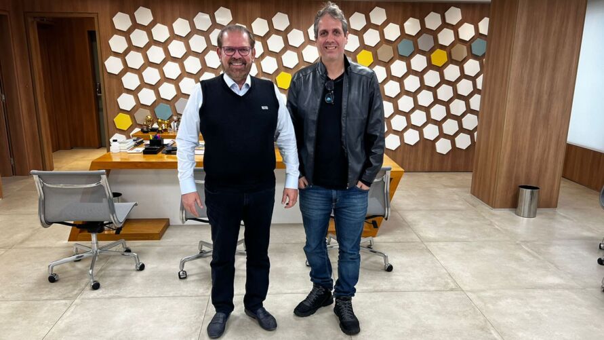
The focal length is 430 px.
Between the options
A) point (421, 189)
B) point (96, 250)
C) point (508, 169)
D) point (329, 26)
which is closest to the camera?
point (329, 26)

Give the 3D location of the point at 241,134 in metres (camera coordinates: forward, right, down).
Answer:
(2.10, -0.29, -0.17)

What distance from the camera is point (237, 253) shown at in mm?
3225

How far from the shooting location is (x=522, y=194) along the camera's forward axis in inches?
178

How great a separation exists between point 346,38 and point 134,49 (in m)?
4.65

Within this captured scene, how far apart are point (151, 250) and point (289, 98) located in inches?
78.1

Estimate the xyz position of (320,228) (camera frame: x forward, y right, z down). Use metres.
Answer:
(2.42, 0.11, 0.33)

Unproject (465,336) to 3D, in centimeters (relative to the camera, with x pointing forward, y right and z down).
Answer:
(243, 92, 93)

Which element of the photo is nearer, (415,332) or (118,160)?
(415,332)

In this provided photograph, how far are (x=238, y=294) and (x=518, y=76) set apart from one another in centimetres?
357

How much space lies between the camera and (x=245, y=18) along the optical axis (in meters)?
5.93

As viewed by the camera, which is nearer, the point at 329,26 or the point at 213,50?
the point at 329,26

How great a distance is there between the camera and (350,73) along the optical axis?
221 centimetres

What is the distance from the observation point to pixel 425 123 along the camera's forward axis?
21.2 feet

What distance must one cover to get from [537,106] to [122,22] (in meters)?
5.21

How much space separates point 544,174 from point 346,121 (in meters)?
3.52

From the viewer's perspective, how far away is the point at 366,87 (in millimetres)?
2215

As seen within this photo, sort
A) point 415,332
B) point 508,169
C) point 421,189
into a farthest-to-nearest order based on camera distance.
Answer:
point 421,189 → point 508,169 → point 415,332

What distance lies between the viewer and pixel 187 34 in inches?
234

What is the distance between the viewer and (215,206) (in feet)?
7.19

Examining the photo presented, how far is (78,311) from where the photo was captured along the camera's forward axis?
2.64 m

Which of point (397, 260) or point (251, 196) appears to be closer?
point (251, 196)

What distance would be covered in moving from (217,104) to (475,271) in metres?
2.33
